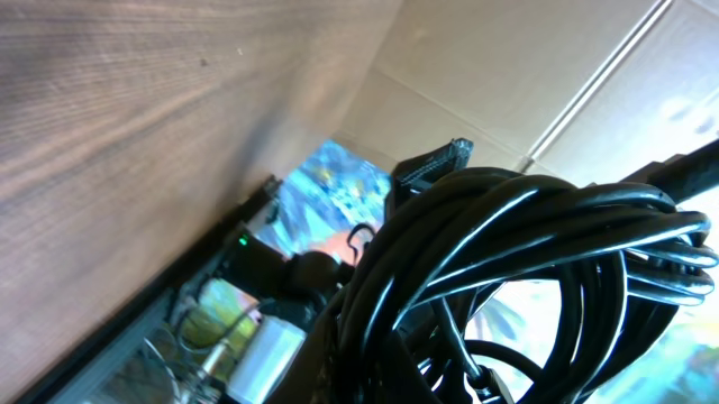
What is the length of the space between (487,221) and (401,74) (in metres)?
0.82

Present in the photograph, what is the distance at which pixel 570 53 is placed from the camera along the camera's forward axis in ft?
2.42

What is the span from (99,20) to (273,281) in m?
0.32

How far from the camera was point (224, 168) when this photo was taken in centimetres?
35.6

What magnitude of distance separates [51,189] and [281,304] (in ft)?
0.91

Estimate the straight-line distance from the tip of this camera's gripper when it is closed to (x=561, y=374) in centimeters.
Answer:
7.0

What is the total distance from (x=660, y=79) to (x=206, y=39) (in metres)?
0.87

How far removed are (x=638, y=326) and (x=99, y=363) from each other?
35.8 centimetres

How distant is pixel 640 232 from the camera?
0.09 metres

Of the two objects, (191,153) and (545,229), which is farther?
(191,153)

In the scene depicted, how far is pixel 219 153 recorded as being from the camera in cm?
32.3

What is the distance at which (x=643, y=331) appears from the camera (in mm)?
113

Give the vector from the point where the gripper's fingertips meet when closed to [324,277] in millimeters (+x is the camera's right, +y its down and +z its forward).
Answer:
(-41, 52, 322)

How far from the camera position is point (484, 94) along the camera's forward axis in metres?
0.81

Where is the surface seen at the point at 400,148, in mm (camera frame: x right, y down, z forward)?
(101, -136, 927)

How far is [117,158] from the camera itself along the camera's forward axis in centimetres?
19.8

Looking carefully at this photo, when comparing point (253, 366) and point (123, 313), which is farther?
point (253, 366)

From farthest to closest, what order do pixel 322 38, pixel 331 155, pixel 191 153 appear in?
1. pixel 331 155
2. pixel 322 38
3. pixel 191 153

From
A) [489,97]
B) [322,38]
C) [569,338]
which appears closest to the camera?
[569,338]

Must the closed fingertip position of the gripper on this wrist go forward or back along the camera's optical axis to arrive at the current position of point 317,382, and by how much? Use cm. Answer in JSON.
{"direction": "back", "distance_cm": 3.4}

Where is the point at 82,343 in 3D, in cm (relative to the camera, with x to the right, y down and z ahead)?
(-21.5, 11.0, 28.0)

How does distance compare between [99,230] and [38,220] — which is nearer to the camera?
[38,220]

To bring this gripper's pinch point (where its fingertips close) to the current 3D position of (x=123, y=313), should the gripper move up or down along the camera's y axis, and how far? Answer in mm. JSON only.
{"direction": "down", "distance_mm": 62}

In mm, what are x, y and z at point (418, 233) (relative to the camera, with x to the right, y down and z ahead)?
(13, 7, 83)

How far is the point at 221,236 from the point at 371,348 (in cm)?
38.0

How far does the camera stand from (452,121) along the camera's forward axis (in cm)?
86.1

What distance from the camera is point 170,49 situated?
0.617 feet
